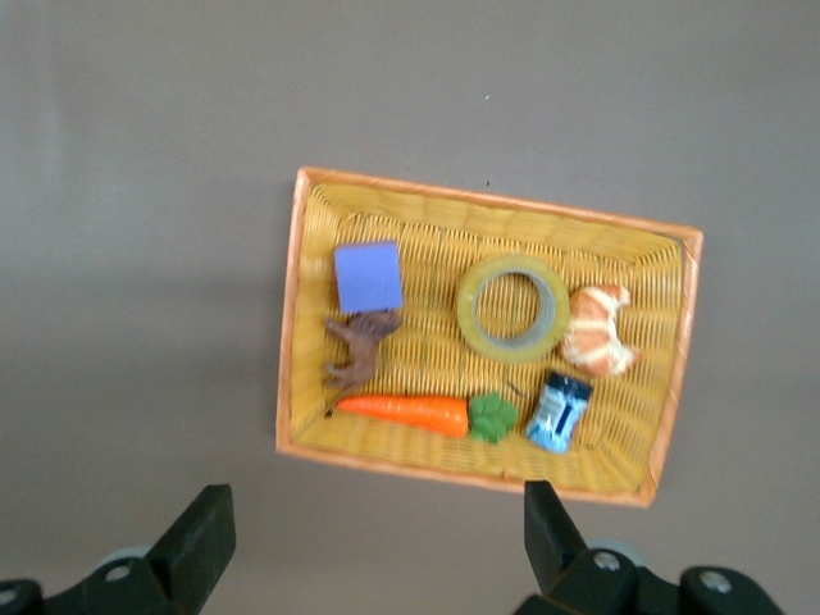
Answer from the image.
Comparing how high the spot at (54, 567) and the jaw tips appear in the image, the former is lower.
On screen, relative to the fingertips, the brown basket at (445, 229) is higher.
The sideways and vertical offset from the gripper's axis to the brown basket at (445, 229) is 5 cm right and 10 cm up.
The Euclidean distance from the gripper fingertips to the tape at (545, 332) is 36 cm.
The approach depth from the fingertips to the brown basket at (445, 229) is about 38 cm.
